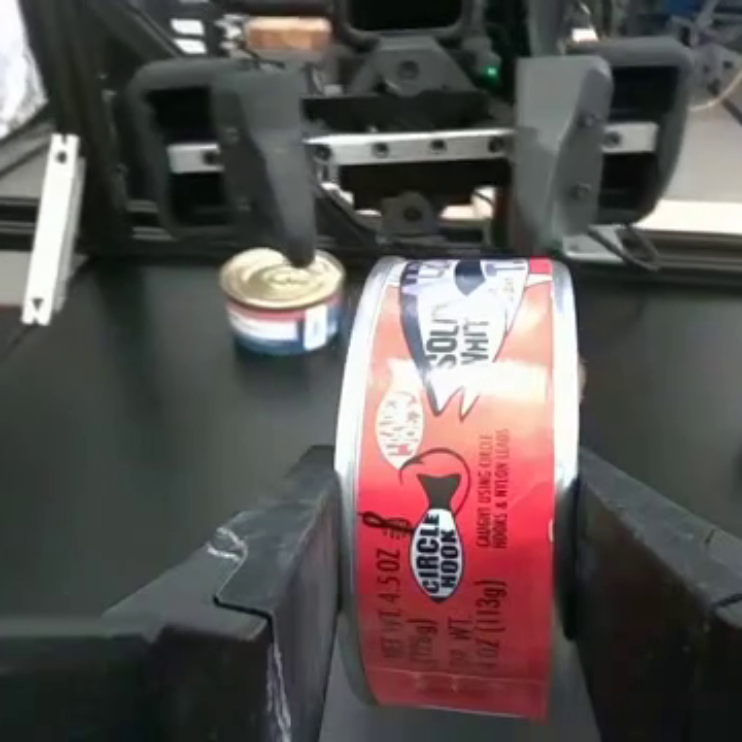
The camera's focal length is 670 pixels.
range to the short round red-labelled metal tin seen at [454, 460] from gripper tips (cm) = 1.8
